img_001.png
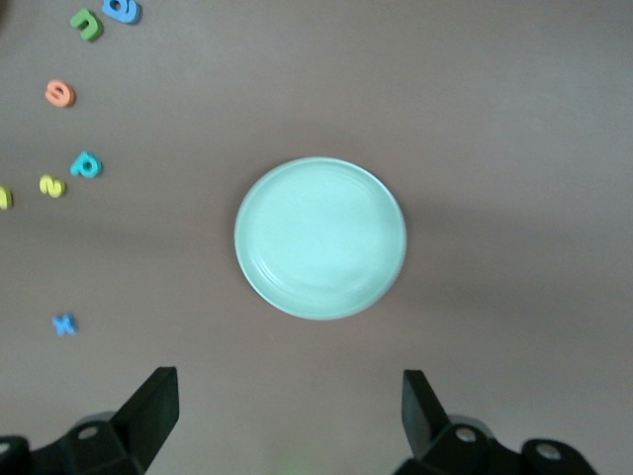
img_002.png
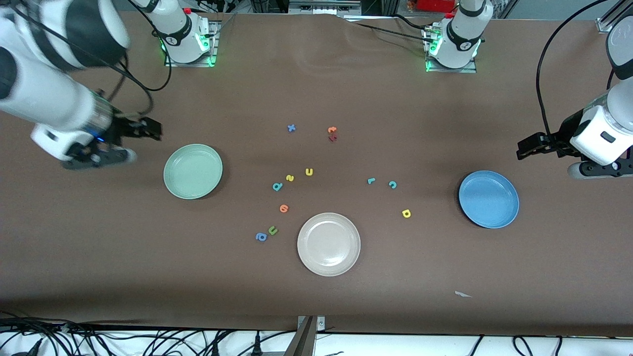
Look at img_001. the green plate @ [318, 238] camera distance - 469 mm
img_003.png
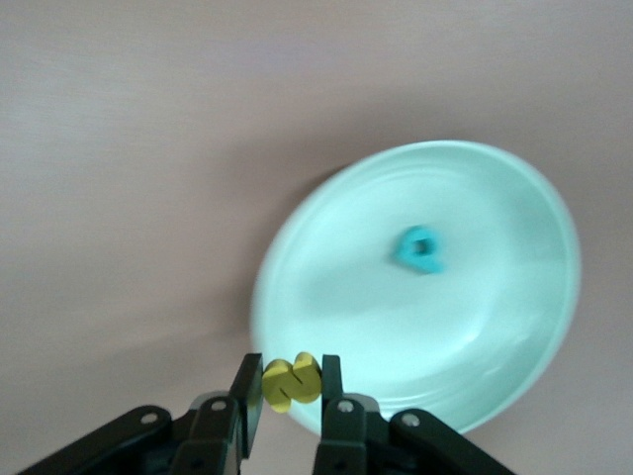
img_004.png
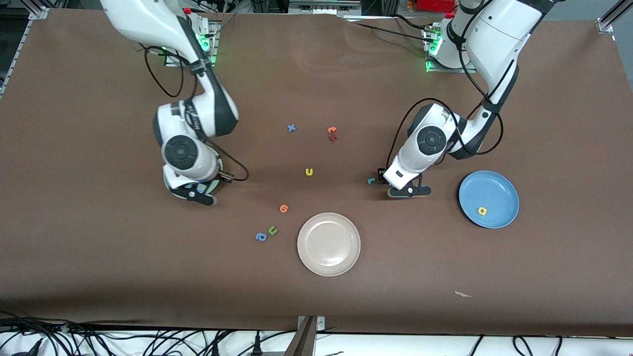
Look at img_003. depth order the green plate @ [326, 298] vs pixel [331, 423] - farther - The green plate @ [326, 298]
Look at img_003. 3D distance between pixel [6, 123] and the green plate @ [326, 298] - 190 mm
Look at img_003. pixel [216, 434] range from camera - 104 mm
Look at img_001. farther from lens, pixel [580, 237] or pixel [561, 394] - Pixel [561, 394]
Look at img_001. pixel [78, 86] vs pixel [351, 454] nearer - Pixel [78, 86]
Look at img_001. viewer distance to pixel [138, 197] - 461 mm
